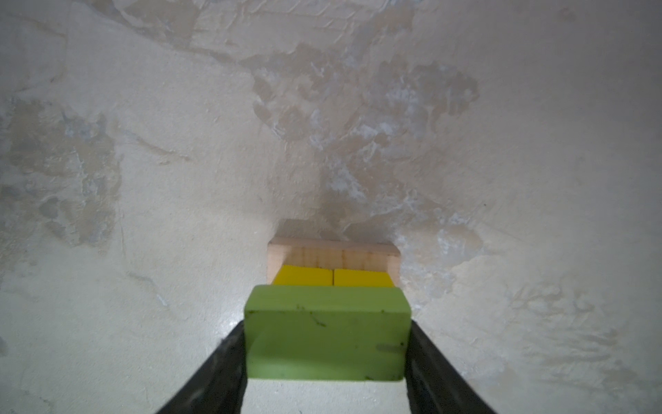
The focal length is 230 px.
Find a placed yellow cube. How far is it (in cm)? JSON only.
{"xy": [345, 278], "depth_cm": 12.2}
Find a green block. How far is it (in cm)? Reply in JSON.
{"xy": [320, 332], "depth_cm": 8.5}
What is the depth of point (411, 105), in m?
0.134
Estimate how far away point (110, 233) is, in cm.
15.0
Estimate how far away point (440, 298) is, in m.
0.146
